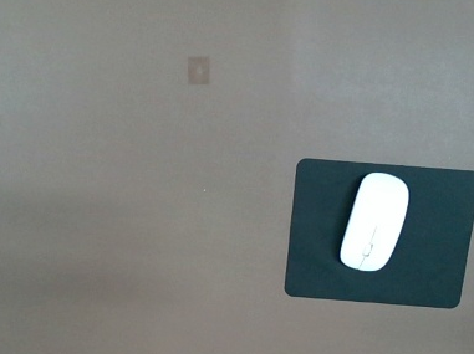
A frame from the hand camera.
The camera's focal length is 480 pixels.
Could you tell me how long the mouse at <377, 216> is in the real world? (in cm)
around 11.0 cm

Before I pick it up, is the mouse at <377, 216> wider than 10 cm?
no

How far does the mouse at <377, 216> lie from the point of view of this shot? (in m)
around 0.534 m

